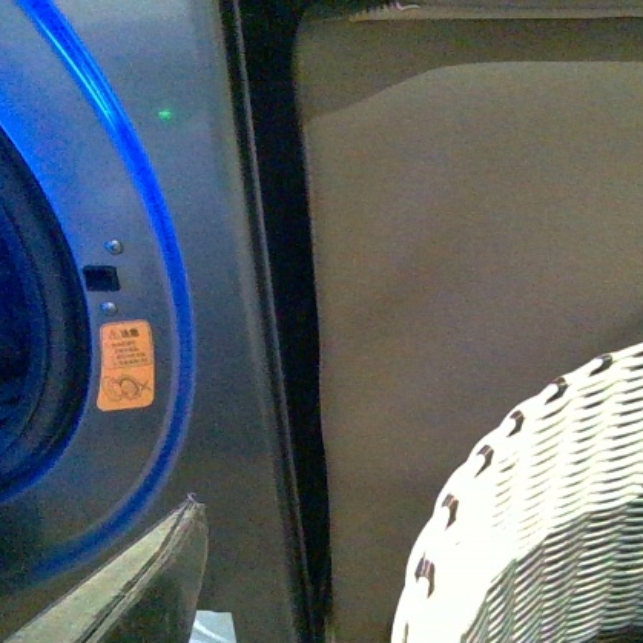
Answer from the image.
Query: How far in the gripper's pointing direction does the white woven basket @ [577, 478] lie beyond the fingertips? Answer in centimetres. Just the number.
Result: 19.2
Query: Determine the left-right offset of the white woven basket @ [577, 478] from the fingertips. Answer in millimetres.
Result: 95 right
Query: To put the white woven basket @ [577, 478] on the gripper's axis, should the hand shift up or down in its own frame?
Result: down
